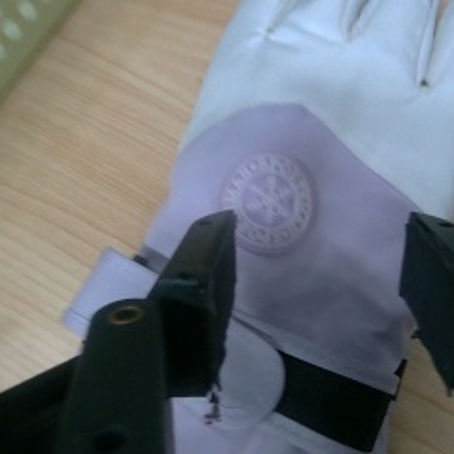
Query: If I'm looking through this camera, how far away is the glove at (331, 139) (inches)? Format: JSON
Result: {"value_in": 4.5}
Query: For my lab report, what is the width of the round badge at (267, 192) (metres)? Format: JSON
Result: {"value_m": 0.025}
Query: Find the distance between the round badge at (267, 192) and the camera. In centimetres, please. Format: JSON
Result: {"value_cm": 10.7}
